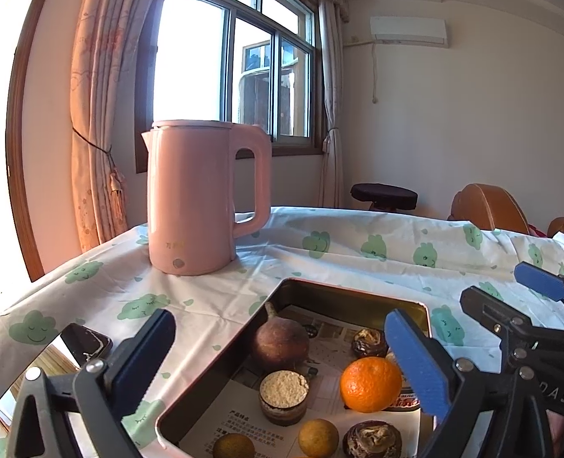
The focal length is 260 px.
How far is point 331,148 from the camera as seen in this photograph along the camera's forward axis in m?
2.28

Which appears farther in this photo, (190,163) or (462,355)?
(190,163)

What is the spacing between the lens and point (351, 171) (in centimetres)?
255.6

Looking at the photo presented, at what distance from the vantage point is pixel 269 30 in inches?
59.21

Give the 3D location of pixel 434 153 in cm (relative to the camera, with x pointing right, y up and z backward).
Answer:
(147.7, 73.9, -208.7)

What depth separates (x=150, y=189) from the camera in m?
0.32

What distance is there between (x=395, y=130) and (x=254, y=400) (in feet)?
8.56

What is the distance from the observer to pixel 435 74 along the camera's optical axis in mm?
1824

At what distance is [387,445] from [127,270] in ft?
1.22

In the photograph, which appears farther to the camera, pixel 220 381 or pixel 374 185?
pixel 374 185

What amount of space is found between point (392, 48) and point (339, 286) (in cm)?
277.4

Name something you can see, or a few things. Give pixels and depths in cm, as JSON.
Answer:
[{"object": "stem", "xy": [270, 309], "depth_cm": 20.6}, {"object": "open rectangular tin", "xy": [353, 299], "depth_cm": 24.0}, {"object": "dark wrinkled fruit", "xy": [371, 442], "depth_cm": 10.6}]

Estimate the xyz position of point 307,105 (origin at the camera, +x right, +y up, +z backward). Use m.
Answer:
(0.232, 1.135, -2.156)

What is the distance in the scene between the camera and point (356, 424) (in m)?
0.13

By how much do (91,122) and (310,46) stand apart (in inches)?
82.19

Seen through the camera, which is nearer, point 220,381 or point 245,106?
point 220,381

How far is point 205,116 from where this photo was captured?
1287 mm

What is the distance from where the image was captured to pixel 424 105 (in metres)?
2.00
